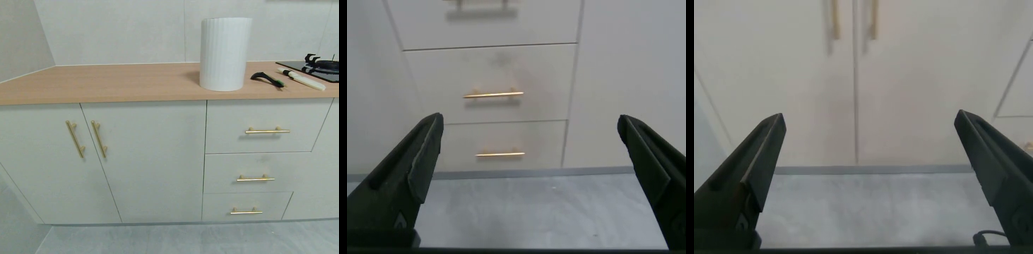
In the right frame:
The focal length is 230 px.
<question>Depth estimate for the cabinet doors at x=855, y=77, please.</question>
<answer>21.7 in</answer>
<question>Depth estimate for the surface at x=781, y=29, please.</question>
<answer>18.4 in</answer>
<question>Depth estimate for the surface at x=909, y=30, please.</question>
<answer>19.3 in</answer>
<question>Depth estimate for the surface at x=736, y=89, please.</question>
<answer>21.5 in</answer>
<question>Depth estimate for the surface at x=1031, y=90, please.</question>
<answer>24.1 in</answer>
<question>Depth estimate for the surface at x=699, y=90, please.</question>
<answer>21.3 in</answer>
